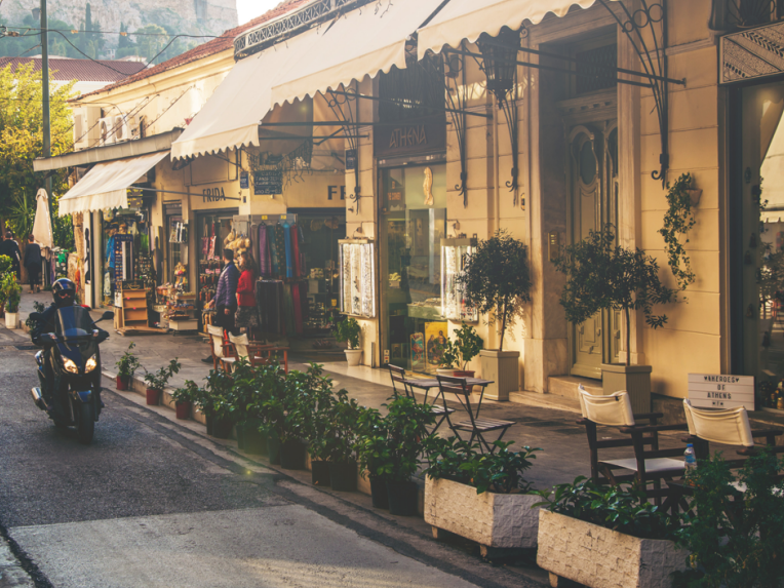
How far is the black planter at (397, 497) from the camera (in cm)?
661.3
